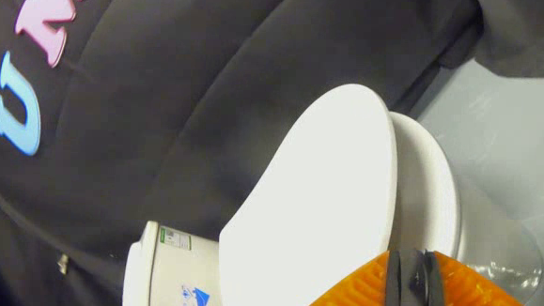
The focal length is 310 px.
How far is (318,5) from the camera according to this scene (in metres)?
0.596

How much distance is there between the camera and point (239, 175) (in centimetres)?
86.5

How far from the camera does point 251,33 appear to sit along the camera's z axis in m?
0.630

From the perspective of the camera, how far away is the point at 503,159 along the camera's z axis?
1.549ft

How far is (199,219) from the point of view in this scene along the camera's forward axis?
0.958 meters

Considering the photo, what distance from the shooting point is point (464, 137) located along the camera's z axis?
0.587 m

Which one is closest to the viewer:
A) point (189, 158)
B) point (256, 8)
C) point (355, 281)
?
point (355, 281)

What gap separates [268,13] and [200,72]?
210 millimetres

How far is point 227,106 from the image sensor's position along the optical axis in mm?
736

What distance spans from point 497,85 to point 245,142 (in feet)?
2.123

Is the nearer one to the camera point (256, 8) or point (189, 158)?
point (256, 8)

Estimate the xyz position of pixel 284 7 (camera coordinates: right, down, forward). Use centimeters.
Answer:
(-0.1, -34.7, 59.8)

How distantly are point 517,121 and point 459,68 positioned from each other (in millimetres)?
304

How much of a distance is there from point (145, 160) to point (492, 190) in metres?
0.851

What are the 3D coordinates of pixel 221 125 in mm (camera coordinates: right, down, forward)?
(-130, -74, 766)

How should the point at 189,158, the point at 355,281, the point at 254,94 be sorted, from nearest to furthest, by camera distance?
1. the point at 355,281
2. the point at 254,94
3. the point at 189,158

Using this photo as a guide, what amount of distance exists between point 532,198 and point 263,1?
2.281 ft

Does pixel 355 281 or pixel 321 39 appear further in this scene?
pixel 321 39

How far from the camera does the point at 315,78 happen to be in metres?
0.705

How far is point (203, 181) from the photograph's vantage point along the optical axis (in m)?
0.870

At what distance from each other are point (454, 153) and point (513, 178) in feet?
0.567

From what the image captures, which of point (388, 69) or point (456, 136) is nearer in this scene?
point (456, 136)

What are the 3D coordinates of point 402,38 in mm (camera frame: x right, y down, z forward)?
(296, -321, 649)
